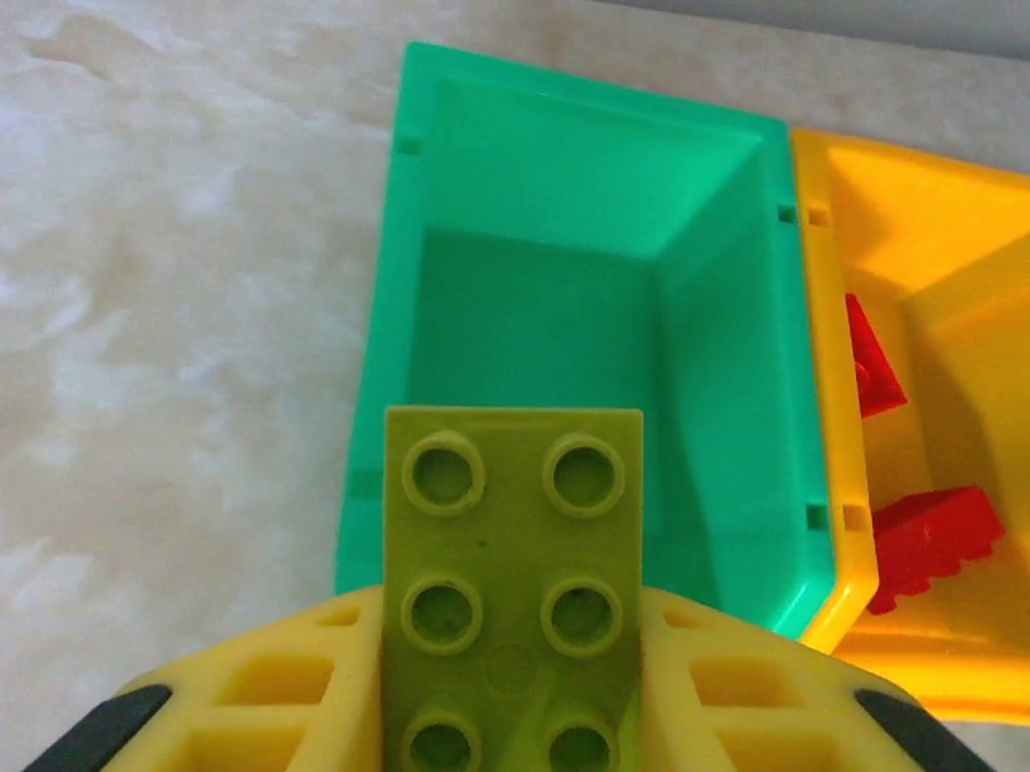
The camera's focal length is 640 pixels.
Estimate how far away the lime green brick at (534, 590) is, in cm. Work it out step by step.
Real size ≈ 2.8 cm
Opposite edges: (386, 589), (638, 591)
Size in the image = √((638 − 386)² + (591 − 589)²) = 252 px
Distance from the camera = focal length × real size ÷ size in the image = 640 × 2.8 ÷ 252 = 7.1 cm
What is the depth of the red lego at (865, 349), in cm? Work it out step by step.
Real size ≈ 4.7 cm
Opposite edges: (847, 295), (885, 409)
Size in the image = √((885 − 847)² + (409 − 295)²) = 120 px
Distance from the camera = focal length × real size ÷ size in the image = 640 × 4.7 ÷ 120 = 25.1 cm
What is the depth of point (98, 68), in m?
0.239
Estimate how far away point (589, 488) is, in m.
0.071
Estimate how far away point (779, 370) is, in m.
0.172
